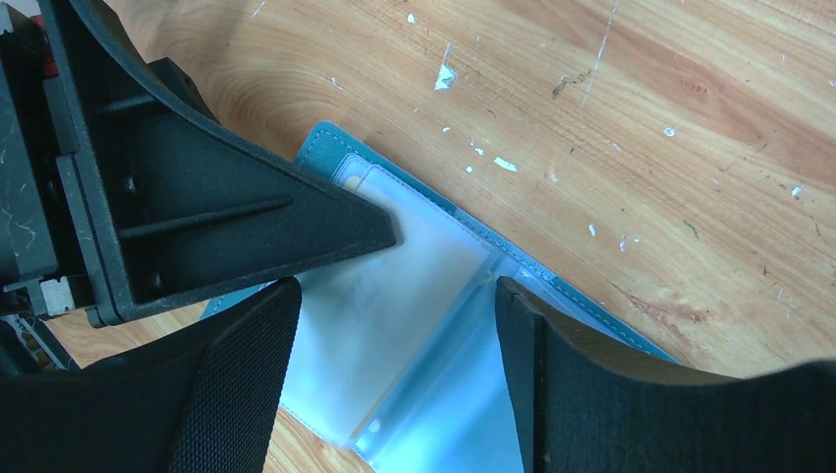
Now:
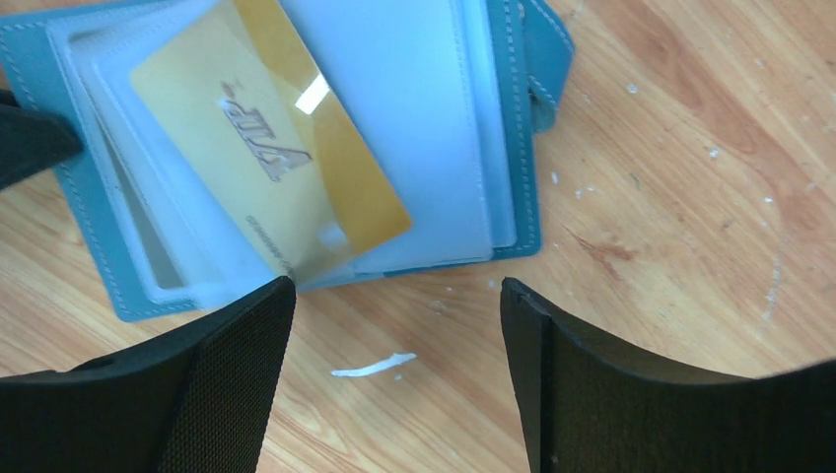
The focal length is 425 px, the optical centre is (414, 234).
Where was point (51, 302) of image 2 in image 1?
hidden
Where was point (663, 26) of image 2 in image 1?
[695, 66]
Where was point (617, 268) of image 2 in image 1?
[685, 331]
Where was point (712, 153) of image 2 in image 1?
[793, 191]
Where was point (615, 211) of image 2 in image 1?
[671, 263]
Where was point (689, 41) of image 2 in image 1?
[731, 76]
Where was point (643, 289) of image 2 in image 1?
[727, 359]
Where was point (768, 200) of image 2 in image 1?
out of view
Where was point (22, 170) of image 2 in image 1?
moved
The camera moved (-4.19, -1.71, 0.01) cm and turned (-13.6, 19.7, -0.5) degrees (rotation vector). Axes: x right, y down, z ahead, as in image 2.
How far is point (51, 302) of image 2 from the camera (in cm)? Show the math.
In image 1: hidden, so can't triangulate
Depth by eye ≈ 15.9 cm
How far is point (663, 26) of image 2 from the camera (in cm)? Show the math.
In image 1: (695, 66)
Lens distortion: small
Corrected for the turn = (695, 66) rotated by (13.6, -19.7, 0.5) degrees = (540, -25)
Shift in x = 540 - 663 = -123 px
Pixels from centre = 540 - 414 = 126 px
Depth = (focal length * move right - pixels from centre * move ahead) / shift = (425 * (-4.19) - 126 * 0.01) / (-123) = (-1780.75 - 1.26) / (-123) = -1782.01 / (-123) = 14.5 cm
